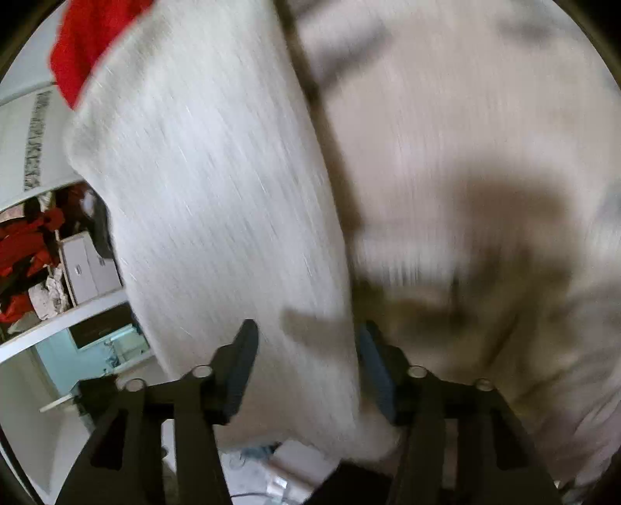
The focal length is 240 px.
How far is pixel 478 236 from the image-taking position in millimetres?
105

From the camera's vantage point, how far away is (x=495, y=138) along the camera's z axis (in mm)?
85

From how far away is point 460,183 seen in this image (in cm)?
10.4

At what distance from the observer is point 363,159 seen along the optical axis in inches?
5.16

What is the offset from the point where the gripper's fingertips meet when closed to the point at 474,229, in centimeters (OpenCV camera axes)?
(8.8, -5.4, -2.4)

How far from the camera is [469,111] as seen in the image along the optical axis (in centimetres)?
8.8

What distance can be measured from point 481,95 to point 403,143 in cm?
6.0

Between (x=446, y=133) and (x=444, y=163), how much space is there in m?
0.02

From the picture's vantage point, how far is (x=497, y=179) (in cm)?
9.1

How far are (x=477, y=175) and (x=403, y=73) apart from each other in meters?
0.07

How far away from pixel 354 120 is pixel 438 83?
0.06m

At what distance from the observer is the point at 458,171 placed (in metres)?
0.10

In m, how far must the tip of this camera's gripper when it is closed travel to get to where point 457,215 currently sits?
0.10

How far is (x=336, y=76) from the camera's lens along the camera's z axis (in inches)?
4.80

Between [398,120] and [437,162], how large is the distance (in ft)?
0.11

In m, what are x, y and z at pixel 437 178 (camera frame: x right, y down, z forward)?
(0.069, -0.045, 0.110)

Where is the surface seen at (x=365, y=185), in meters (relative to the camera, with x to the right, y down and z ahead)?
(0.033, -0.046, 0.135)

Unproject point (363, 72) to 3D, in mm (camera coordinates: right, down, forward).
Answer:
(34, -119, 112)

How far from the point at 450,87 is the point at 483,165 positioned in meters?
0.05

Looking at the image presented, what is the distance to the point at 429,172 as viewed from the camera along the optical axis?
0.11 m
